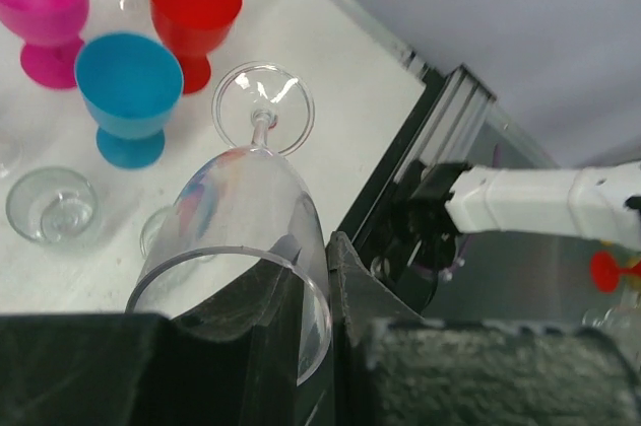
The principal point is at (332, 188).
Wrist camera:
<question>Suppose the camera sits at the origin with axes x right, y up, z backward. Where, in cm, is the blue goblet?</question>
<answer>-18.3, 10.7, -39.0</answer>
